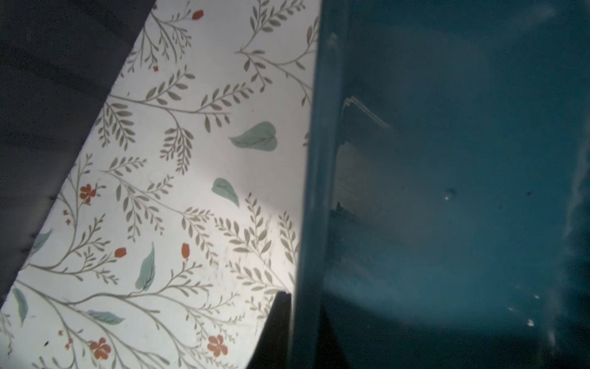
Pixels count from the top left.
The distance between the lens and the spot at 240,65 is 137 mm.
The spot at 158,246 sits 144 mm from the camera.
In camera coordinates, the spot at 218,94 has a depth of 139 mm.
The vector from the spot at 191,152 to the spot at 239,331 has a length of 117 mm.
